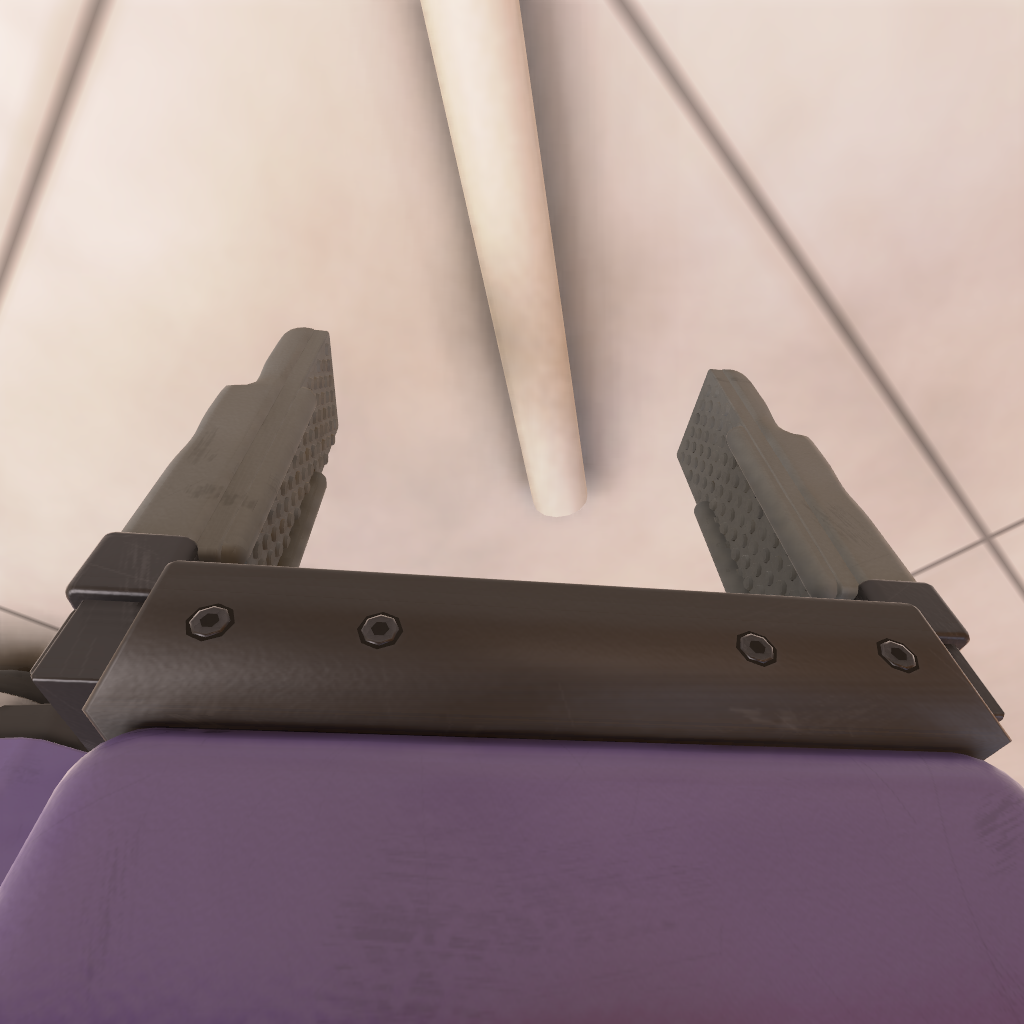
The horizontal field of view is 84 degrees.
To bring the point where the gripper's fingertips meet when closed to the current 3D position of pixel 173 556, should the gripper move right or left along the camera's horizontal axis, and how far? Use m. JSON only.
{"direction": "left", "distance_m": 0.048}

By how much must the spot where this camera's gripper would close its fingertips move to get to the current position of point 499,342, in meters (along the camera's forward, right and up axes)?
(0.028, -0.006, 0.023)

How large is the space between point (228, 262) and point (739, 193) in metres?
0.156

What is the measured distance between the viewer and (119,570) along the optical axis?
7.4 centimetres

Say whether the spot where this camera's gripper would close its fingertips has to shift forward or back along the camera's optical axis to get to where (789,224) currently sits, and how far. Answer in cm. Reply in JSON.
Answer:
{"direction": "forward", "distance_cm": 2.1}

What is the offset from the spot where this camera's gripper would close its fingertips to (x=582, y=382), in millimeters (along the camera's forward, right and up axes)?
(56, 24, 17)

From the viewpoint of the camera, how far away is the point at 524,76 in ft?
0.441

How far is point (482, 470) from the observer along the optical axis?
0.762 ft

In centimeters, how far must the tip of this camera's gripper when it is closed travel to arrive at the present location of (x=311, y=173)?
8.9

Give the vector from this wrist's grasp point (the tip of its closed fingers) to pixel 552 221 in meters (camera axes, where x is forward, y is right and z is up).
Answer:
(0.020, 0.010, 0.057)

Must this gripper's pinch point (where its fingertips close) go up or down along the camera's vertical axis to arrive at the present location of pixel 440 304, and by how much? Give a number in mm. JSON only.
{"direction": "up", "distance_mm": 38}

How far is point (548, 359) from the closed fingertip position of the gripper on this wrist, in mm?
34

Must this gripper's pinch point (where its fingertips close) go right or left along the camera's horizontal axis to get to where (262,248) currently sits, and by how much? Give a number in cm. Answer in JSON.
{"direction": "left", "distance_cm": 7.8}

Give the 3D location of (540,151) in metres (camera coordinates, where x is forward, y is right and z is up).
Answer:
(0.158, 0.008, 0.101)

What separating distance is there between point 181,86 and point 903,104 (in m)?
0.191

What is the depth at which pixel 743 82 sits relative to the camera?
149mm

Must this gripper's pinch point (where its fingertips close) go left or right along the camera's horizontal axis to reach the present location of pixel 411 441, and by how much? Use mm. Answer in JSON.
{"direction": "left", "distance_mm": 41}

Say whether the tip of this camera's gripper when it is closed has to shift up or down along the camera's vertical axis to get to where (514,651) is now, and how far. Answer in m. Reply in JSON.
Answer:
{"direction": "down", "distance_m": 0.046}

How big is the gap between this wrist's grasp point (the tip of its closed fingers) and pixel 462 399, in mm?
64

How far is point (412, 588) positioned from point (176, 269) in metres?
0.168
